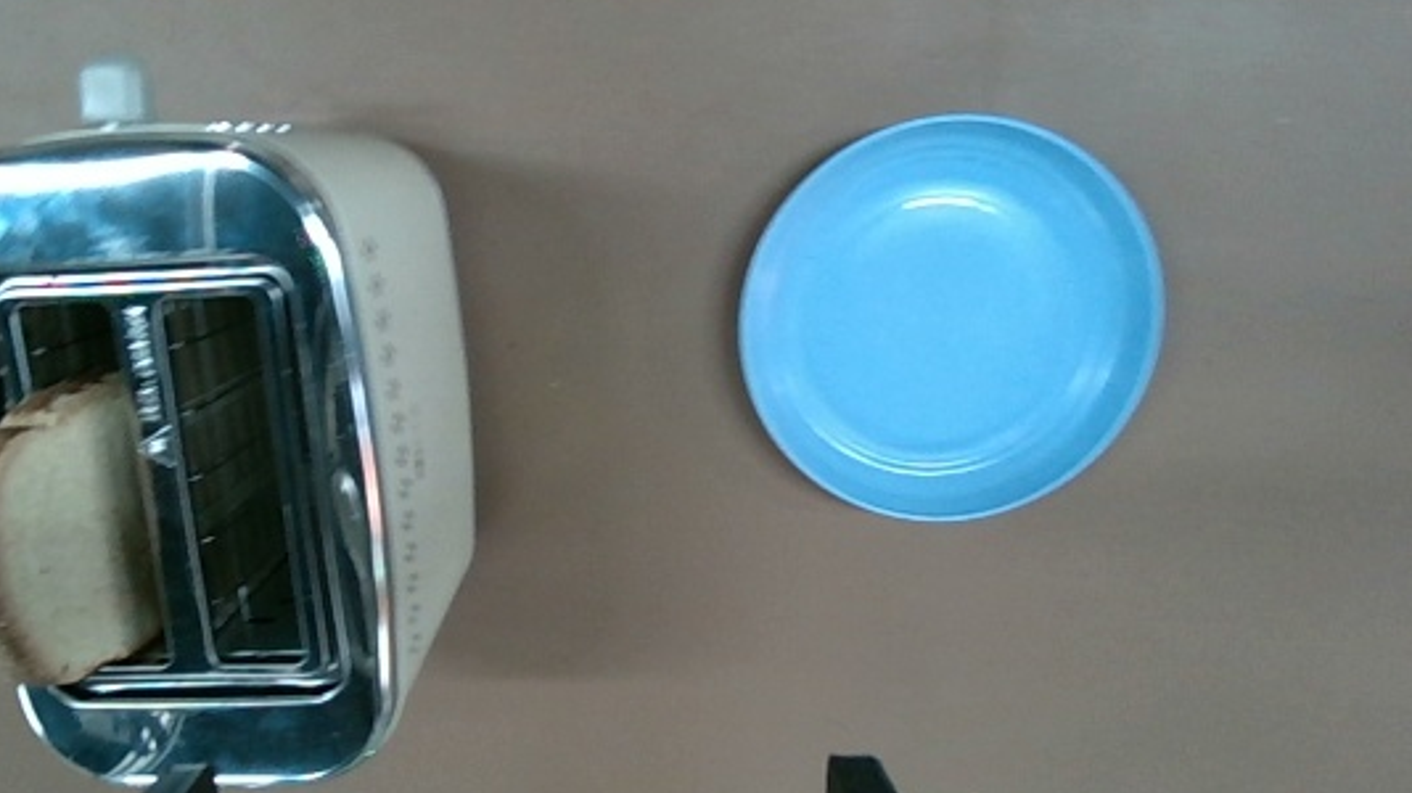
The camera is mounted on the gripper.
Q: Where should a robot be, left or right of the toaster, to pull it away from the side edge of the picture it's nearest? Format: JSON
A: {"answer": "right"}
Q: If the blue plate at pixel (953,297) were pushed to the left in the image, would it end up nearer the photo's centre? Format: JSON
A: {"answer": "yes"}
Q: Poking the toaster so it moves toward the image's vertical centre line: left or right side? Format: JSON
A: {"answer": "left"}
